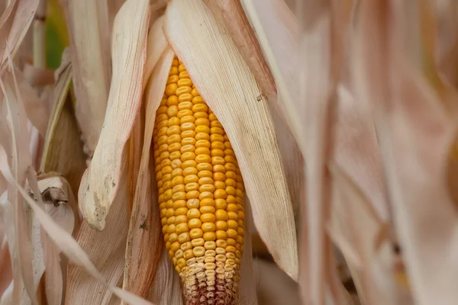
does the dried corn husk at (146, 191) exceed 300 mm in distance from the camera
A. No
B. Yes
B
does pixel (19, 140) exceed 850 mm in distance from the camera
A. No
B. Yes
A
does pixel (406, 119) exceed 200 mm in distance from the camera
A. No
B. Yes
B
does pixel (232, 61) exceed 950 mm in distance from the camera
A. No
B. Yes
A
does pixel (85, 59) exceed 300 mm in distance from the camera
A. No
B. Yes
B
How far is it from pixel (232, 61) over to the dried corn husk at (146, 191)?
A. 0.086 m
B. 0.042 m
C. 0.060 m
A
